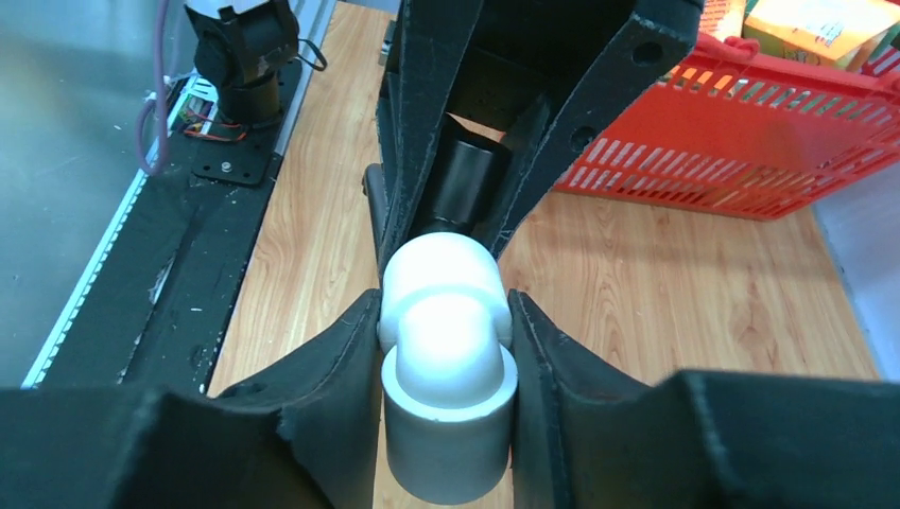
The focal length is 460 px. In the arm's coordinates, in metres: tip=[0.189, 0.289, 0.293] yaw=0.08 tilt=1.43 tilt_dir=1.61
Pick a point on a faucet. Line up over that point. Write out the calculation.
Faucet: at (447, 366)
Spot straight below the gripper: (356, 440)
Gap right in the image ≈ -0.002 m
Gap up in the image ≈ -0.031 m (as if seen from straight overhead; perspective puts the point's pixel above the landing spot)
Image right, in the arm's axes = (cos(yaw), sin(yaw)) = (cos(0.08), sin(0.08)) = (0.997, 0.080)
Image up, in the arm's axes = (-sin(yaw), cos(yaw)) = (-0.080, 0.997)
Move = gap right × image right + gap up × image up = -0.002 × (0.997, 0.080) + (-0.031) × (-0.080, 0.997) = (0.000, -0.031) m
Goal = tip + move = (0.189, 0.289) + (0.000, -0.031) = (0.189, 0.258) m
Length of the move = √(0.000² + (-0.031)²) = 0.031 m
Lined up before the move (within 0.02 m)? 0.031 ≥ 0.02, so no
